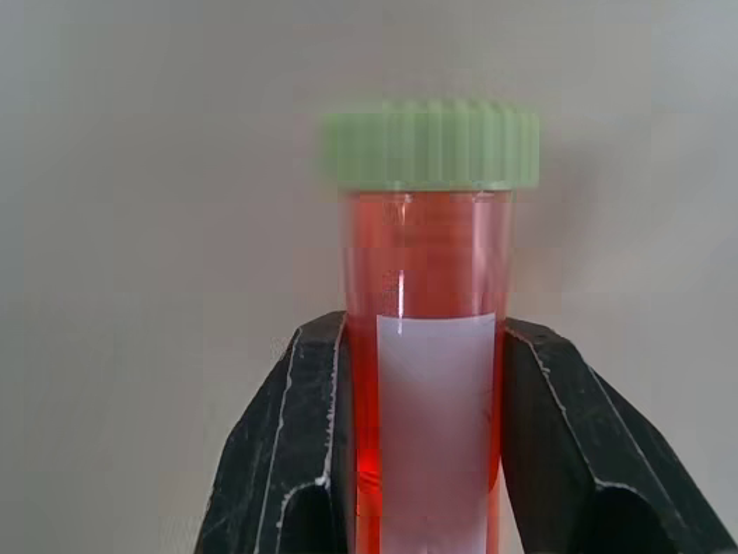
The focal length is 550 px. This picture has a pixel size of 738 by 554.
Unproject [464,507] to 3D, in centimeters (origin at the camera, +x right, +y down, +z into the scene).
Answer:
(1.5, 3.6, 8.6)

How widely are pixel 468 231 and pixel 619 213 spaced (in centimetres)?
5.2

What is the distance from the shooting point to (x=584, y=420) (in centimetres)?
6.5

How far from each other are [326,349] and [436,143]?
0.107 ft

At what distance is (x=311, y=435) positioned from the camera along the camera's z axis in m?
0.063

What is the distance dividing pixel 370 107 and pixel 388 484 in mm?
71

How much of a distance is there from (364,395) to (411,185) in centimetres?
3.3

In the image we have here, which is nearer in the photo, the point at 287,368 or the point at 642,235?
the point at 287,368

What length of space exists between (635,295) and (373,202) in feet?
0.215

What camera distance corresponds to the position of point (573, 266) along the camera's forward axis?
0.369 feet

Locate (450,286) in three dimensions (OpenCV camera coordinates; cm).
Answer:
(1.2, 0.1, 7.9)

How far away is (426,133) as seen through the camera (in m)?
0.075

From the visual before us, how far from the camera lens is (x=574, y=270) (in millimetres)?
113

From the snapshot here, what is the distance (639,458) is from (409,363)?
0.032 m

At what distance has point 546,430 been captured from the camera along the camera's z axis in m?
0.070

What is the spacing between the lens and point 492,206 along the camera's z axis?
8.0cm

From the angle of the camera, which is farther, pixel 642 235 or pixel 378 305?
pixel 642 235

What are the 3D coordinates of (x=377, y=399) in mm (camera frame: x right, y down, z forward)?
(1, 19, 84)

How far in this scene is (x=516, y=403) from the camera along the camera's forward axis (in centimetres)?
8.3

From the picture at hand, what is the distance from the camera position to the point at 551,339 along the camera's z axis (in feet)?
0.266
